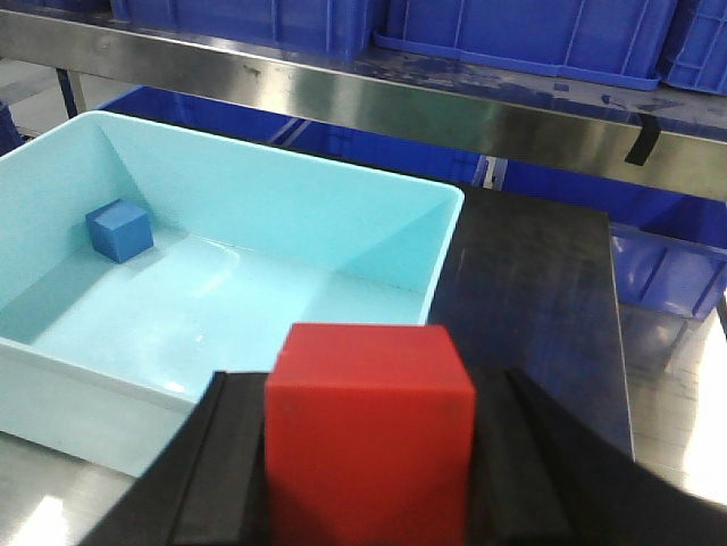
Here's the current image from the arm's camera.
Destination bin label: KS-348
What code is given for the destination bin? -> KS-348
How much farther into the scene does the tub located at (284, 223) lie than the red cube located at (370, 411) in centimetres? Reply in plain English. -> The difference in camera distance, the tub located at (284, 223) minus the red cube located at (370, 411), is 38.5 centimetres.
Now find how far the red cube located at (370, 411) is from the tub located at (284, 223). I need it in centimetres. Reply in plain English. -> The segment joining the tub located at (284, 223) and the red cube located at (370, 411) has a length of 39.4 centimetres.
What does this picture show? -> It shows a red block held between dark gripper fingers near a pale blue bin with a blue cube in it, with blue containers in the background.
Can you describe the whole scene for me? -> A gripper with dark fingers holds a red block in front of a light blue open bin that has a small blue cube inside. The bin rests on a shiny metallic surface beside a dark flat panel. Behind it are a long metal beam and several blue plastic containers.
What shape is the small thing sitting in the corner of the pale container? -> It is shaped like a cube.
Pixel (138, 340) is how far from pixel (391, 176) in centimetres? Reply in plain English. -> In the real scene, pixel (391, 176) and pixel (138, 340) are separated by 21.9 centimetres, point to point.
